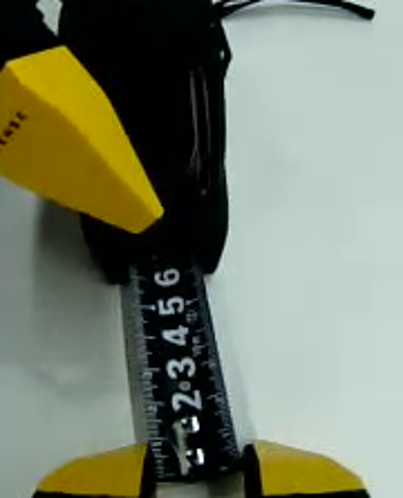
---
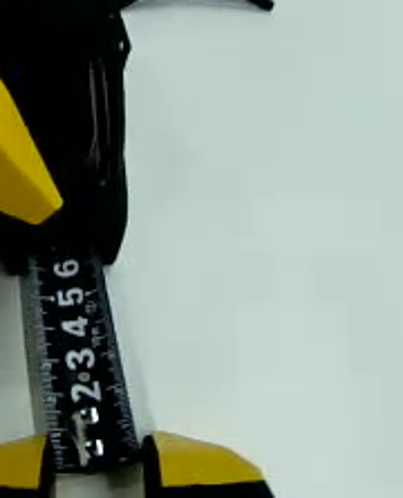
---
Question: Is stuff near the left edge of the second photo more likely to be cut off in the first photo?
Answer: no

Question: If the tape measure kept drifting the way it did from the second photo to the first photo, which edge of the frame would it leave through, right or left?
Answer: right

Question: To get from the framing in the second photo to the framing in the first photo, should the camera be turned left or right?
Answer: left

